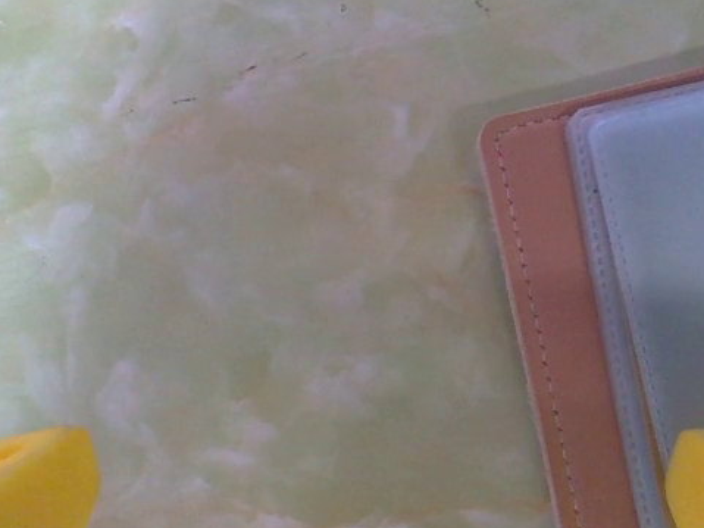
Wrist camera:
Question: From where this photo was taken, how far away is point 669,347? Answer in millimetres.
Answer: Somewhere near 95 millimetres.

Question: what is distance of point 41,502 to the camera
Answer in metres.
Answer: 0.084 metres, roughly.

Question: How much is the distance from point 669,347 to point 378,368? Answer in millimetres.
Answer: Best guess: 52 millimetres.

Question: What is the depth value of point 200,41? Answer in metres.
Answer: Somewhere near 0.129 metres.

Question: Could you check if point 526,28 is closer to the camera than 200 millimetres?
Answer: Yes.

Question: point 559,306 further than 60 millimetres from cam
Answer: Yes.

